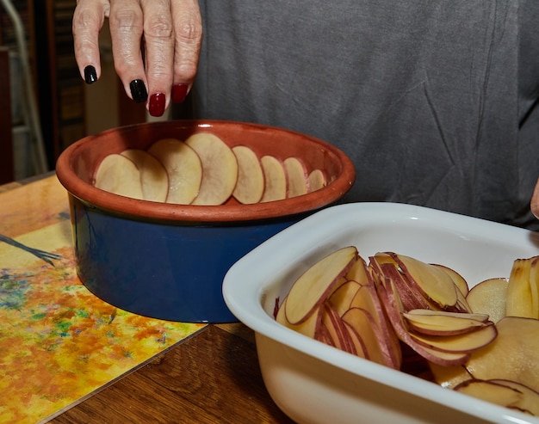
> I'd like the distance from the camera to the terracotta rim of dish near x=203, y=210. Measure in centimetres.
70.8
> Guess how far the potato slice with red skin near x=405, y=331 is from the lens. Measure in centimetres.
60.5
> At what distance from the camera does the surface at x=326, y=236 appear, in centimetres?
68.8
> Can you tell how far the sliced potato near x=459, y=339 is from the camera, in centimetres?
60.6
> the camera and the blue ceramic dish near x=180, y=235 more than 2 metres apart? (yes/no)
no
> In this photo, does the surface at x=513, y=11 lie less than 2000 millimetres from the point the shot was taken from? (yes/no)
yes
